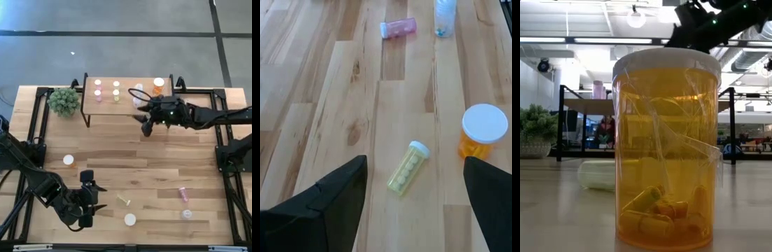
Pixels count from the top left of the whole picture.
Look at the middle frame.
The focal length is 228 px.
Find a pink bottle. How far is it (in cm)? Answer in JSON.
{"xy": [398, 28], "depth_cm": 40.3}
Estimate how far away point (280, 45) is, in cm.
42.9
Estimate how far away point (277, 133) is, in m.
0.326
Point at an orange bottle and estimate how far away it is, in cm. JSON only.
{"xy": [482, 133], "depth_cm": 22.7}
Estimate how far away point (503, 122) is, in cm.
23.0
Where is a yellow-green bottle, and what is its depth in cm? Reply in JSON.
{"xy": [408, 167], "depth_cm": 28.4}
